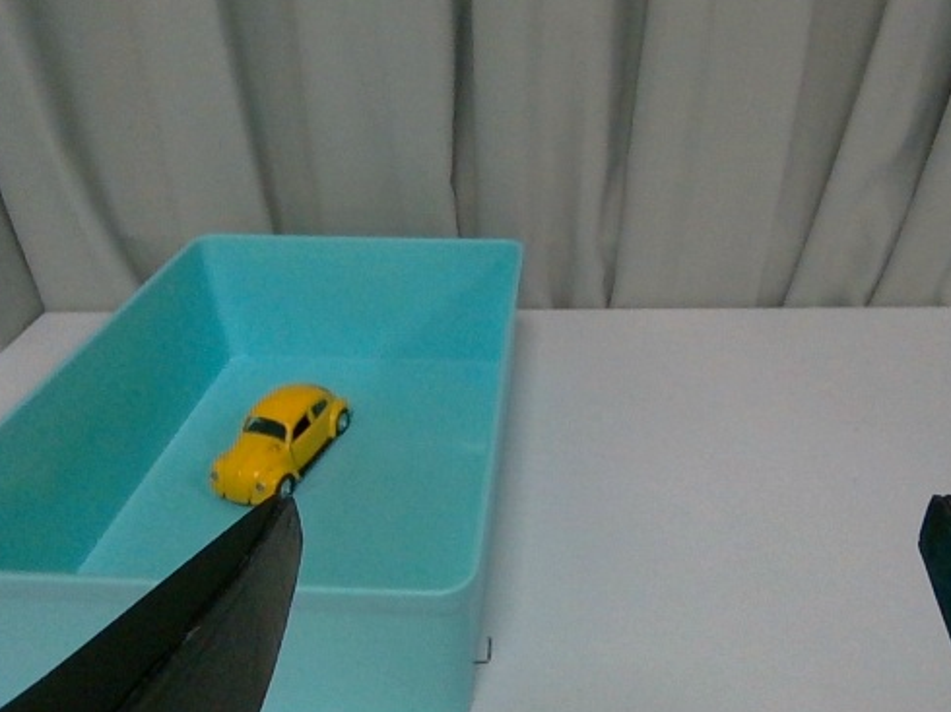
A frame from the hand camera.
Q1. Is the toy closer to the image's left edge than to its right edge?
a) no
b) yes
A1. b

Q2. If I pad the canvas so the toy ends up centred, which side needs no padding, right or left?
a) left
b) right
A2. b

